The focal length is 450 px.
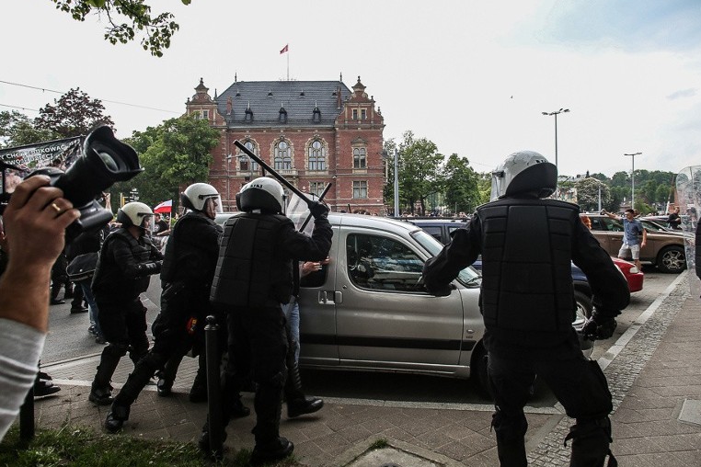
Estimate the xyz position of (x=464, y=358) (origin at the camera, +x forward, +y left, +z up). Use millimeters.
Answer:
(4440, -1113, -1228)

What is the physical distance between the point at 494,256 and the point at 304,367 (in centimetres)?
290

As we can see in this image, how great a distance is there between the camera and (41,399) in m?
4.74

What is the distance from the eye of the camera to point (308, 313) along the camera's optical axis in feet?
15.5

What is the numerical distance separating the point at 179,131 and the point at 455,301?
52.8 m

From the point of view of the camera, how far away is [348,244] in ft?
16.0

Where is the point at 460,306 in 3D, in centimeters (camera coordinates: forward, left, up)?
(442, -107, -71)

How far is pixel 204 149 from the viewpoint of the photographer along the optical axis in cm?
5199

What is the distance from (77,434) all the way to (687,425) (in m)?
5.05

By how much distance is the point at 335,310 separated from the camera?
4.69 metres

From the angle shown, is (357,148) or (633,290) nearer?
(633,290)

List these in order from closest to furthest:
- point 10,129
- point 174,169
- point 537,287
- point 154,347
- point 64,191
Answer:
point 64,191 → point 537,287 → point 154,347 → point 10,129 → point 174,169

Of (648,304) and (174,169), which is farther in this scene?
(174,169)

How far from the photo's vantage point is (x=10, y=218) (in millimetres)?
1114

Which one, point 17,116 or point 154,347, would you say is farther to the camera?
point 17,116

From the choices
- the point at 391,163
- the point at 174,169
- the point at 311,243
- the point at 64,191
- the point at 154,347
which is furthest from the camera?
the point at 391,163

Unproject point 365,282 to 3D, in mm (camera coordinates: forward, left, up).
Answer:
(4728, -159, -510)

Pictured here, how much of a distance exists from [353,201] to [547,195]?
51.6 m

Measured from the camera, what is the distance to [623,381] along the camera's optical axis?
489 cm

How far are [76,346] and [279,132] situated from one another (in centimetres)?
4975

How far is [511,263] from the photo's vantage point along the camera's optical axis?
2.58 metres

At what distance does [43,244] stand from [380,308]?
3.68 m

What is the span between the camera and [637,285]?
837 cm
